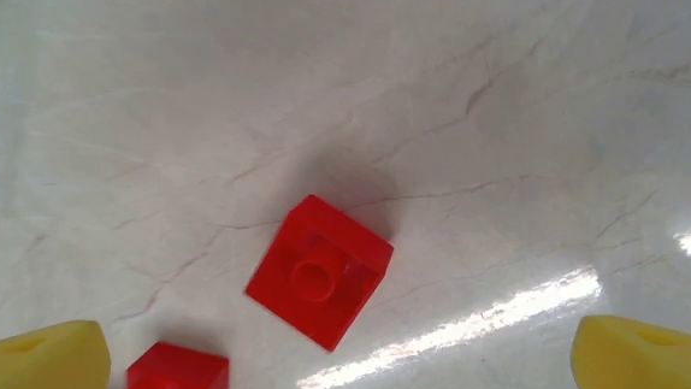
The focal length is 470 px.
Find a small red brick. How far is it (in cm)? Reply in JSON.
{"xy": [318, 272], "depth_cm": 13.7}
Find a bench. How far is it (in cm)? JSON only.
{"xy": [432, 18], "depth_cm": 13.5}
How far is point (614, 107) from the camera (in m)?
0.127
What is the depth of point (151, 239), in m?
0.175
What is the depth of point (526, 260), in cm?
14.1
